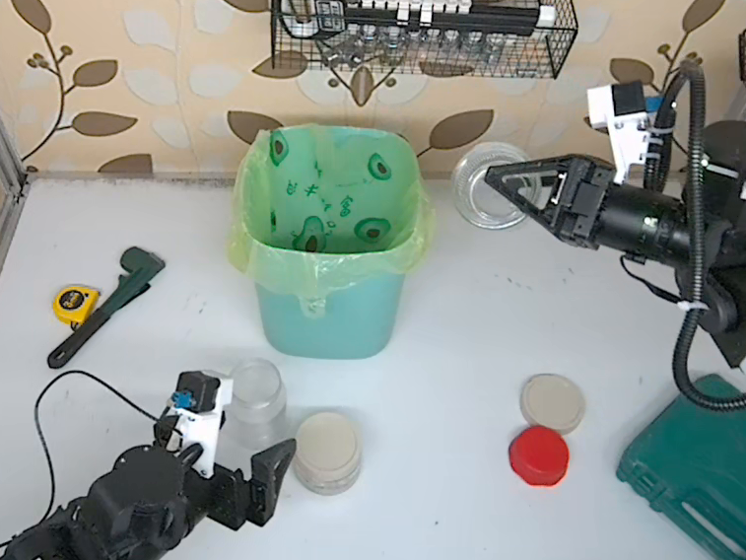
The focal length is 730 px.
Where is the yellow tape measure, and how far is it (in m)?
(73, 304), 1.035 m
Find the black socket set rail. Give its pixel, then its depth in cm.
(310, 6), 85.4 cm
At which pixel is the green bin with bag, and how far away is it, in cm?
(330, 221), 104.3 cm
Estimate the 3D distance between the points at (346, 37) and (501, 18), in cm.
18.6
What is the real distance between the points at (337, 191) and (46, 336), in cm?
46.2
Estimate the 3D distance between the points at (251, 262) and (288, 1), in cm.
30.7
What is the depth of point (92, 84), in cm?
111.4
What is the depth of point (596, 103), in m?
0.627
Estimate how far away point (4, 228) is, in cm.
122.5
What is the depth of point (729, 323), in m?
0.522
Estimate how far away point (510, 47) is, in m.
0.868
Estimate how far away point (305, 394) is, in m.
1.013
